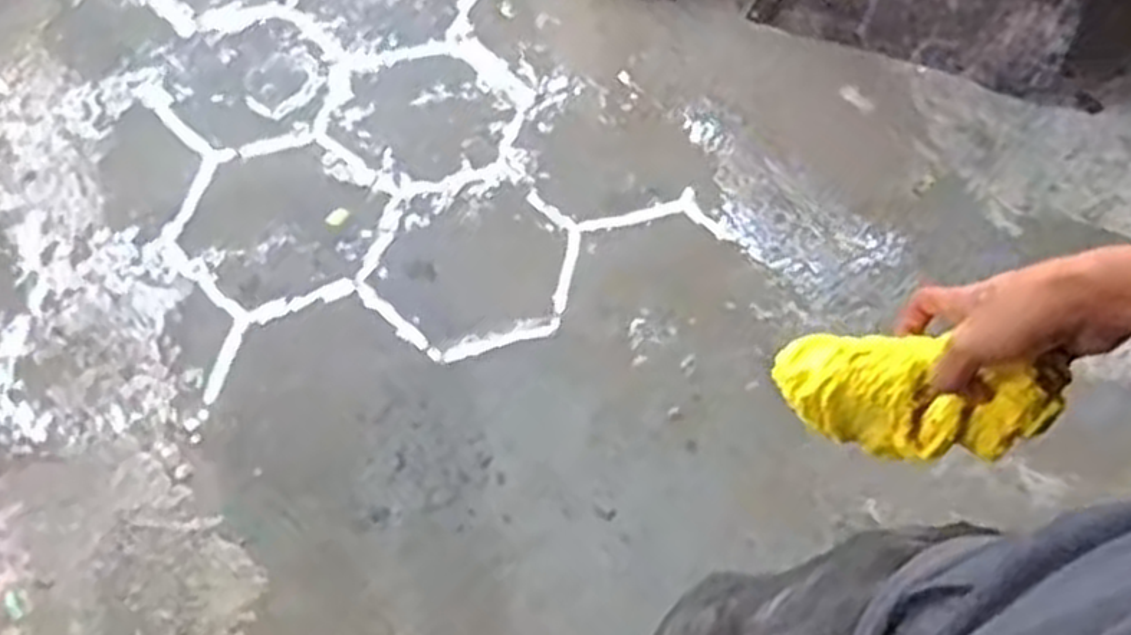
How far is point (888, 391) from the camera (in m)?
0.644
